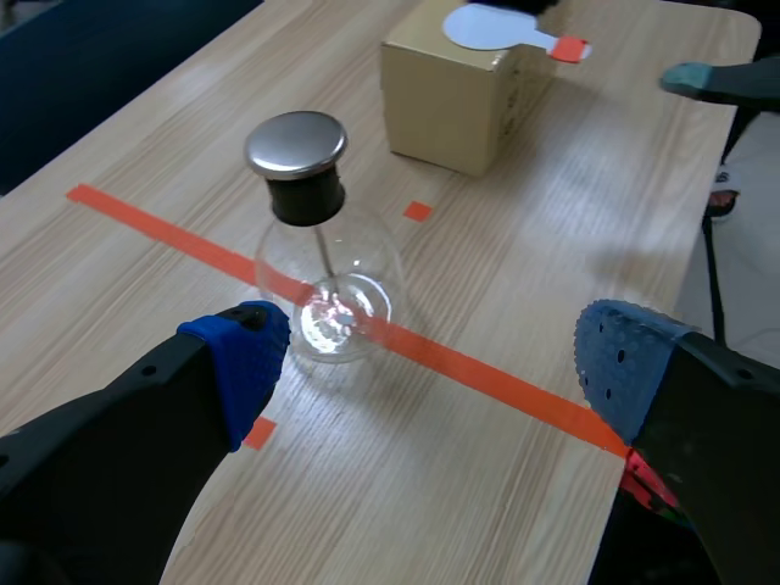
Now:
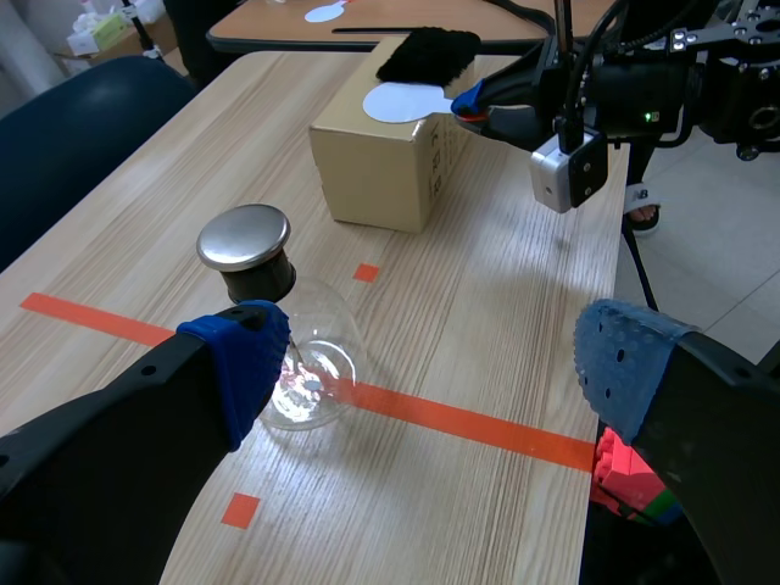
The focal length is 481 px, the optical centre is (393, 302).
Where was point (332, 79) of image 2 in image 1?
out of view
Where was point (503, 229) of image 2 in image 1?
[573, 187]
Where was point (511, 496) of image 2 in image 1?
[535, 467]
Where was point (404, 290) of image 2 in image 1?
[454, 236]
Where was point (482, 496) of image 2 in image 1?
[504, 461]
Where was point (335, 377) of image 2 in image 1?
[369, 314]
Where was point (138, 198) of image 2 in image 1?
[193, 101]
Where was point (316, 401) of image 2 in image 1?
[346, 336]
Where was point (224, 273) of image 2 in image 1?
[270, 181]
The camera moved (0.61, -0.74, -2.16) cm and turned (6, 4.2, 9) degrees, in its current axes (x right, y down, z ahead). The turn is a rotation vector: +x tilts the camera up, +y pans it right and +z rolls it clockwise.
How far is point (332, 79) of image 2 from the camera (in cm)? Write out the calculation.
Same point in image 1: out of view, so can't triangulate
Depth by eye ≈ 67.2 cm
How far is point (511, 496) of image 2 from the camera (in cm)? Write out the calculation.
Same point in image 1: (535, 467)
Lens distortion: small
Without the rotation = (535, 467) rotated by (-6, -4.2, -9) degrees = (531, 499)
Disparity in x = 531 - 511 = 20 px
Pixels from centre = 531 - 393 = 138 px
Depth = (focal length · move right - pixels from centre · move ahead) / disparity = (481 · 0.61 - 138 · (-2.16)) / 20 = (293.41 - (-298.08)) / 20 = 591.49 / 20 = 29.6 cm
